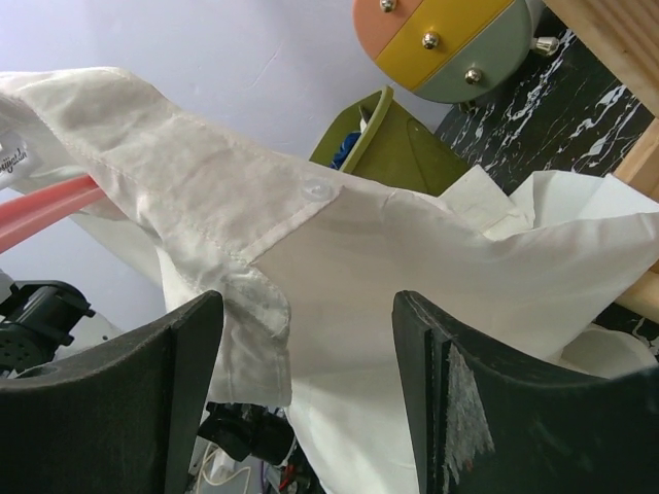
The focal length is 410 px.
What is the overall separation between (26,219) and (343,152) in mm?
623

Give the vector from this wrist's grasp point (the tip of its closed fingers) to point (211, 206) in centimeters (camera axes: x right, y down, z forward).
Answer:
(-3.6, -3.3, 0.1)

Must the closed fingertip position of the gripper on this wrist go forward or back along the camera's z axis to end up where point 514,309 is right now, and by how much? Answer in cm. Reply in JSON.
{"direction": "forward", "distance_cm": 5.3}

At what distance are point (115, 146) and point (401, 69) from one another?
0.545 metres

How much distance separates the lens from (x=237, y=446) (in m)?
0.523

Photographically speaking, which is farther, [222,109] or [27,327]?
[222,109]

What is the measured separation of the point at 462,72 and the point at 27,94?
54.2cm

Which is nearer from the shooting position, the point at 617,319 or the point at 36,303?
the point at 617,319

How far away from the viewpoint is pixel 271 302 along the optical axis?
0.466ft

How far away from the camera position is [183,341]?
0.336ft

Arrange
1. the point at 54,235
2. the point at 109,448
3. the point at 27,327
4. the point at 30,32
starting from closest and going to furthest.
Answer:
the point at 109,448
the point at 27,327
the point at 30,32
the point at 54,235

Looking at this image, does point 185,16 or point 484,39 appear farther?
point 185,16

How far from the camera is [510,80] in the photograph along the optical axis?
583mm

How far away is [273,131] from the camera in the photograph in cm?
76.0

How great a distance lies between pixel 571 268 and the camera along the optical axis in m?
0.184

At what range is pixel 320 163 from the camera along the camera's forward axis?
773 millimetres

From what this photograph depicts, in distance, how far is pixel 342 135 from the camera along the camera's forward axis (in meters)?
0.756

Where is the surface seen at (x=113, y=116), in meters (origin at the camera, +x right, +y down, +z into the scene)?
(-0.091, -0.056, 0.169)

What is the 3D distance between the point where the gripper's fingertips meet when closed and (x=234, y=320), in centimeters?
2.9

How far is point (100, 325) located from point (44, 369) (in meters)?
0.481

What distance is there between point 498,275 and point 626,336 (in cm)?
13.0

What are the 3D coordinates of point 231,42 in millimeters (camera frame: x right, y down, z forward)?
(-175, -367, 709)

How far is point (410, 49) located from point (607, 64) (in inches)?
15.85

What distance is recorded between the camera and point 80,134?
0.160m

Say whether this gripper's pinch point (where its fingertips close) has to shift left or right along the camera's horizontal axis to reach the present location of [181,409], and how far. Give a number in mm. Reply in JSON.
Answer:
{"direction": "left", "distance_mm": 29}

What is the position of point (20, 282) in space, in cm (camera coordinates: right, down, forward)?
(-39.3, 4.0, 50.7)

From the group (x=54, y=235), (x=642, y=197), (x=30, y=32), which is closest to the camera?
(x=642, y=197)
